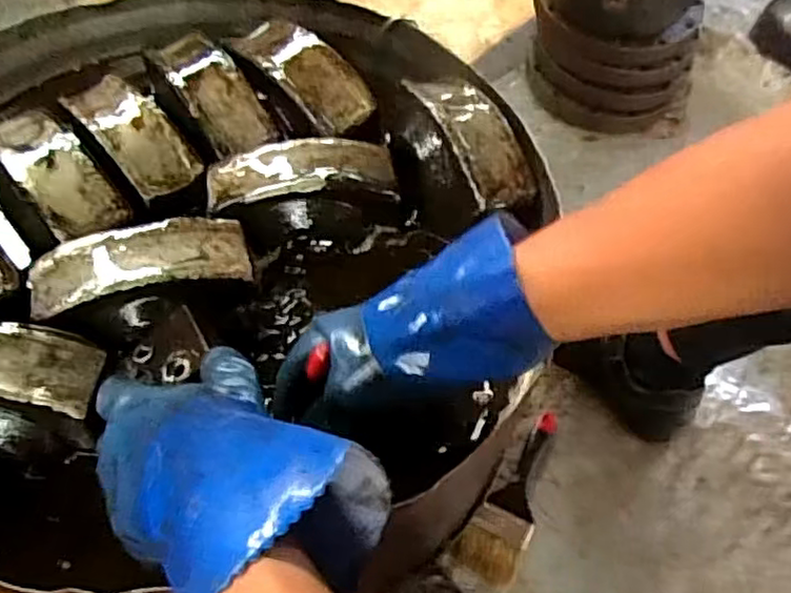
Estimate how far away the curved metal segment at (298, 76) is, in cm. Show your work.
Edge pixels: (258, 26), (363, 123)
Real size ≈ 13.3 cm
Apparent size = √((363 − 258)² + (123 − 26)²) = 143 px
Focal length ≈ 700 px
Depth = focal length × real size / apparent size = 700 × 13.3 / 143 = 65.1 cm
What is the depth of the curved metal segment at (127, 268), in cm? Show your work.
Edge pixels: (28, 284), (246, 243)
Real size ≈ 16.6 cm
Apparent size = √((246 − 28)² + (284 − 243)²) = 222 px
Depth = focal length × real size / apparent size = 700 × 16.6 / 222 = 52.3 cm
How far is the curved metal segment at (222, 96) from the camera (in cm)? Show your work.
Edge pixels: (178, 40), (253, 149)
Real size ≈ 12.0 cm
Apparent size = √((253 − 178)² + (149 − 40)²) = 132 px
Depth = focal length × real size / apparent size = 700 × 12.0 / 132 = 63.6 cm
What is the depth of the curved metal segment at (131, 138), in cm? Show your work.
Edge pixels: (95, 84), (185, 187)
Real size ≈ 11.9 cm
Apparent size = √((185 − 95)² + (187 − 84)²) = 137 px
Depth = focal length × real size / apparent size = 700 × 11.9 / 137 = 60.8 cm
